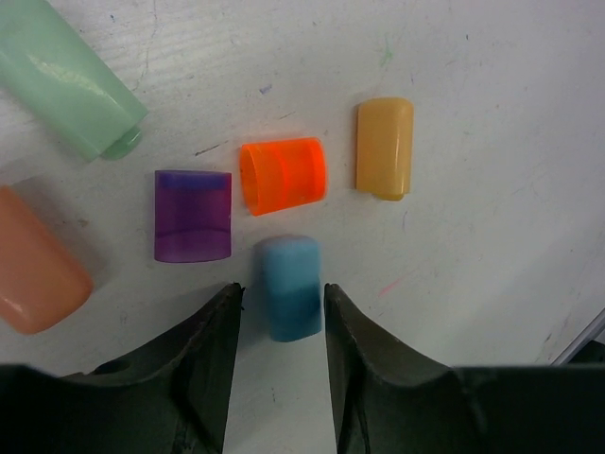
Along the approach direction, how far must the gripper still advance to reach the purple cap? Roughly is fine.
Ignoring sideways offset, the purple cap is ahead of the fingertips along the gripper's axis by 1 cm.

Checking alignment with the purple cap: does the arm go left or right?
To bring the tool in line with the purple cap, nudge it left.

